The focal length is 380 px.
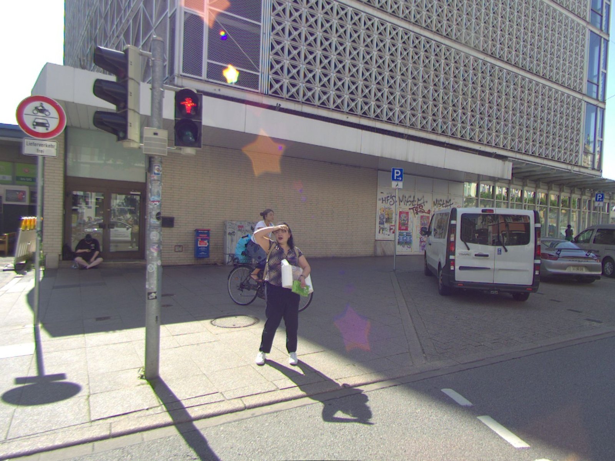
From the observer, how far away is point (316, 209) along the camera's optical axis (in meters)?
15.0

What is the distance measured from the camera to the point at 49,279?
351 inches

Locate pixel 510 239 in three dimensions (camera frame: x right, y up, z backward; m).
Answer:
(4.10, -0.19, -7.48)

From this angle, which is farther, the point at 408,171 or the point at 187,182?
the point at 408,171

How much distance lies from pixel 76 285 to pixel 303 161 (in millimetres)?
8767

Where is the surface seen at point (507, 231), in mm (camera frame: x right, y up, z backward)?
(4095, -28, -7558)

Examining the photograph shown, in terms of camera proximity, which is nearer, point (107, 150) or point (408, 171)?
point (107, 150)

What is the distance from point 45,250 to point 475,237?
11189 mm

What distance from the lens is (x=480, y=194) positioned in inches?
910

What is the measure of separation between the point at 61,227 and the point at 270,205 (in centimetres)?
648

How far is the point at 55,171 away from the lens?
10.9 meters

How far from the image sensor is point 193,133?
384 cm

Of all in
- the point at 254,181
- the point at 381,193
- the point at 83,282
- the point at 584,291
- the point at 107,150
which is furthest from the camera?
the point at 381,193

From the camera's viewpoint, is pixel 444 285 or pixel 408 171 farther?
pixel 408 171

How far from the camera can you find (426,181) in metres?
17.8

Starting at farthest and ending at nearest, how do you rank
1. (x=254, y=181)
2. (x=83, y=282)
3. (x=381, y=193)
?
(x=381, y=193)
(x=254, y=181)
(x=83, y=282)

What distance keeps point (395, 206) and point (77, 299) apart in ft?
42.7

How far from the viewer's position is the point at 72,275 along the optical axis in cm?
978

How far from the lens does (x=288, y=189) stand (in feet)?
47.1

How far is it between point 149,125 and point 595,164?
2854 cm

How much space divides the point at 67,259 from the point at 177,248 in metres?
2.99

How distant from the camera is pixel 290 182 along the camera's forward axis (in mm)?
14407

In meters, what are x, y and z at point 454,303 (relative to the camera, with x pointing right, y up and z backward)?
(2.91, -1.39, -7.37)
